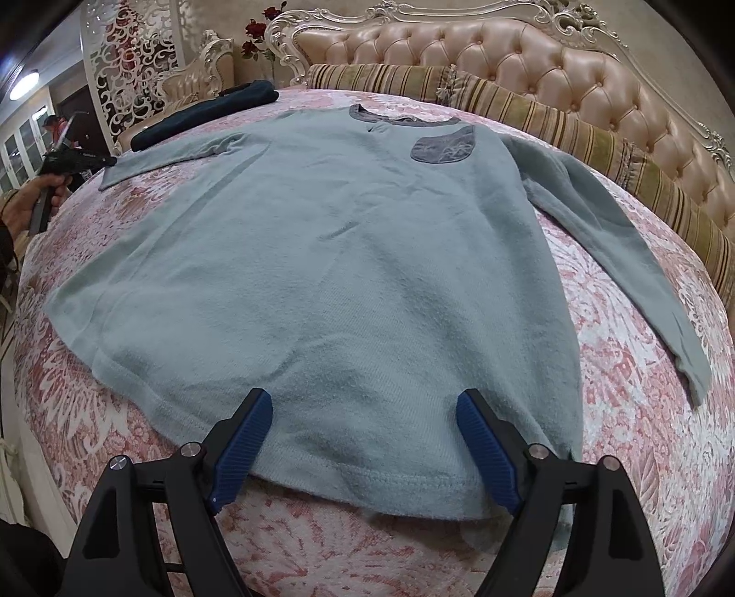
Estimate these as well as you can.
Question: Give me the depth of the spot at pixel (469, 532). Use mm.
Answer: approx. 83 mm

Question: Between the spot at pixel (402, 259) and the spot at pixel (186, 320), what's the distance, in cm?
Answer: approx. 12.9 cm

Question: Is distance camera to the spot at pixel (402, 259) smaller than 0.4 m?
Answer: yes

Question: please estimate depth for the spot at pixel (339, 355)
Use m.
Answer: approx. 0.123 m

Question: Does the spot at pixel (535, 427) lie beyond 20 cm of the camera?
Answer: no

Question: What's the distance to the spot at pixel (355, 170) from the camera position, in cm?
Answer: approx. 23.0 cm

